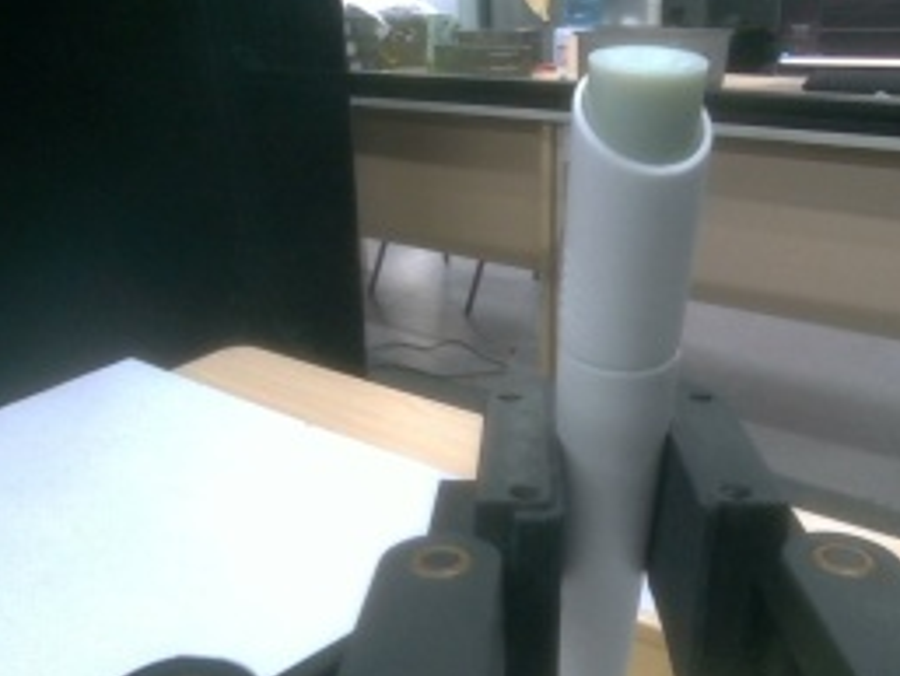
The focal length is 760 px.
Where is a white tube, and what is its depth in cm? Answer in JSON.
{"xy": [625, 373], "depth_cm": 7.9}
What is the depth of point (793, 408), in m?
2.065
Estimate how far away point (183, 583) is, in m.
0.354
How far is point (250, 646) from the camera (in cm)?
31.9
